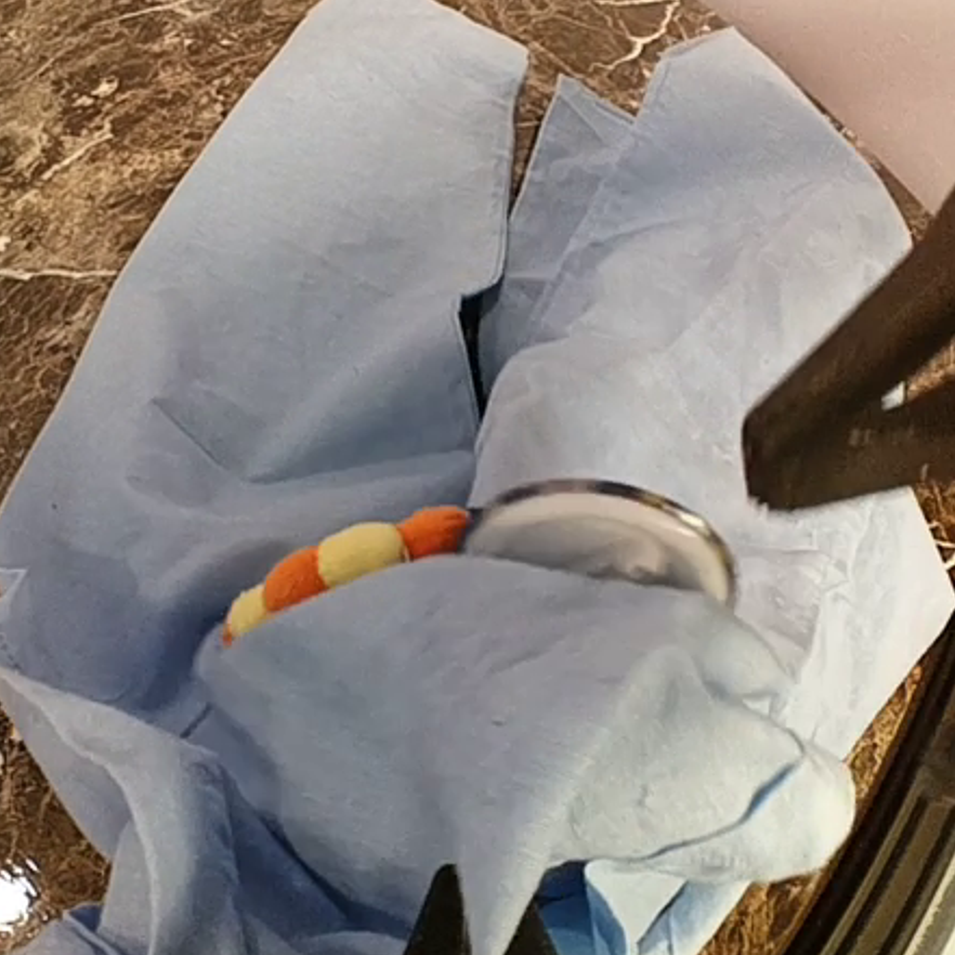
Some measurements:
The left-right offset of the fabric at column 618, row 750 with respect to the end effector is 1.9 centimeters right.
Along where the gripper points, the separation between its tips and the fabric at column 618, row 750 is 0.6 centimeters.
